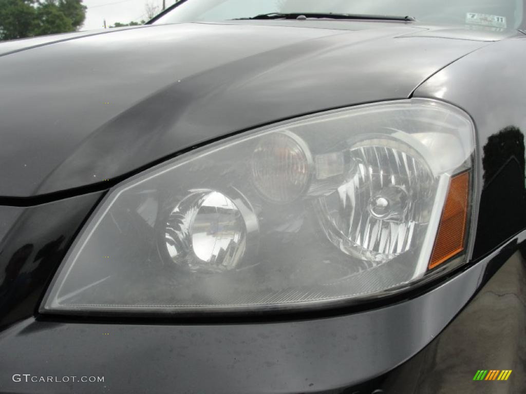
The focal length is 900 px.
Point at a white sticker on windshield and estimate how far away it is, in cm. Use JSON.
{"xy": [486, 20], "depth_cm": 179.8}
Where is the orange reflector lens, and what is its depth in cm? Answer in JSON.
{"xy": [452, 221], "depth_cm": 98.9}
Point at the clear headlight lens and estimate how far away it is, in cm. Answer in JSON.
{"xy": [281, 216], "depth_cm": 97.3}
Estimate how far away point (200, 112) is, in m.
1.030
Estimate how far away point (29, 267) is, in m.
0.951
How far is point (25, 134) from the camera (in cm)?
105.3
